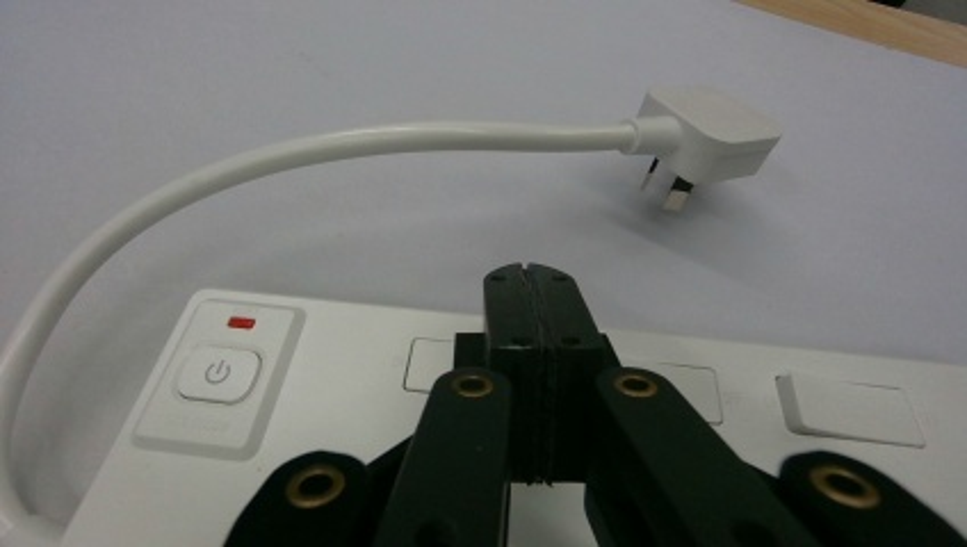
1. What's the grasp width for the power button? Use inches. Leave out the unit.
0.7
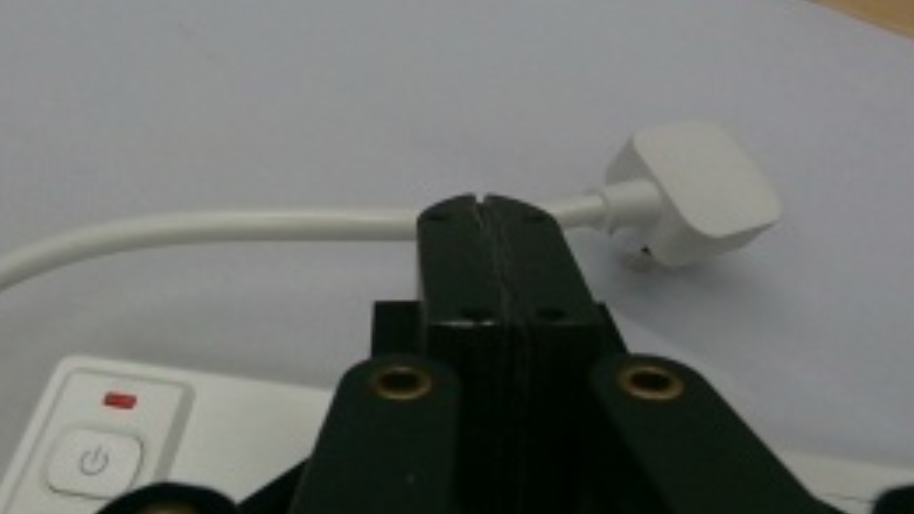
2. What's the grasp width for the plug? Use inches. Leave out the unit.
1.5
